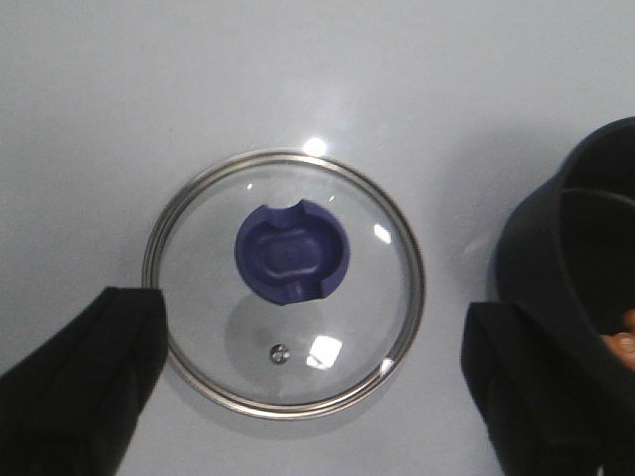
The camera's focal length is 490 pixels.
Give me the direct distance from point (386, 378) to point (15, 58). Give it in cm.
Answer: 33.3 cm
Say how far point (425, 36) is from point (1, 380). Give it in cm.
Answer: 38.5 cm
How far off is point (13, 220) from whoever took this picture (cm)?
Answer: 30.7 cm
Could you check which is nearer to the camera, point (425, 36) or point (1, 380)?
Answer: point (1, 380)
I'm trying to figure out how much farther back point (15, 58) is than point (75, 282). Any idea (cm)?
Answer: 4.6 cm
How far apart are point (75, 282) and point (13, 220) in real space, point to point (cm)?
Answer: 5.8 cm
At what distance from the camera does point (386, 378) appear (cm)?
Answer: 29.8 cm
